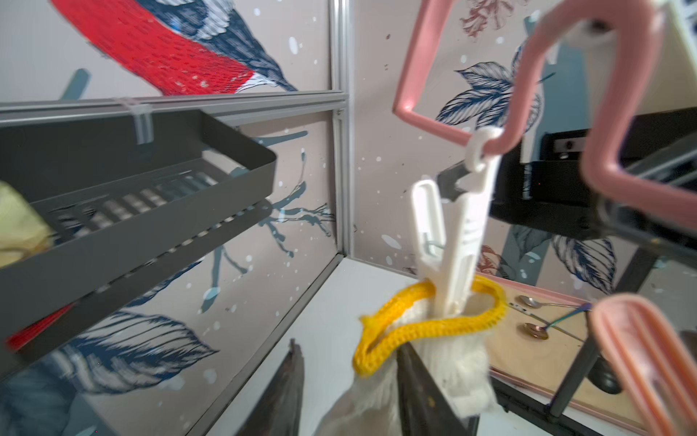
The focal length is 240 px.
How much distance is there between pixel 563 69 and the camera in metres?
0.434

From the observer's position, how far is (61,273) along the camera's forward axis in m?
0.116

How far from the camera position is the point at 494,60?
468mm

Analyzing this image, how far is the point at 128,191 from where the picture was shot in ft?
0.732

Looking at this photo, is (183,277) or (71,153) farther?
(183,277)

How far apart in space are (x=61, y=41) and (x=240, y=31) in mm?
212

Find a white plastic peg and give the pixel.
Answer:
(453,241)

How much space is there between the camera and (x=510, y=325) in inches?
20.12

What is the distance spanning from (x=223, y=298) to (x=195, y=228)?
12.23 inches

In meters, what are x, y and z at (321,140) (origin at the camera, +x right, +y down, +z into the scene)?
(-0.066, -0.177, 0.636)

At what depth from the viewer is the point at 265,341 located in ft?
1.673

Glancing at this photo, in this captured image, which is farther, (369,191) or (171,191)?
(369,191)

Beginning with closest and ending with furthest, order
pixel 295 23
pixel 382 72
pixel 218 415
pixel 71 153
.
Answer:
pixel 71 153
pixel 218 415
pixel 295 23
pixel 382 72

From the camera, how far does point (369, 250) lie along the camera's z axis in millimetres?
776

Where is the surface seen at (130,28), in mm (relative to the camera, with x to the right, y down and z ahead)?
(-231, -184, 260)

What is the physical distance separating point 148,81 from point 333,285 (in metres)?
0.511

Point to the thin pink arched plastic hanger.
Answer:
(417, 57)

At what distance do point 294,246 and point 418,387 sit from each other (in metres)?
0.557

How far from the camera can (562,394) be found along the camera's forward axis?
32.9 cm
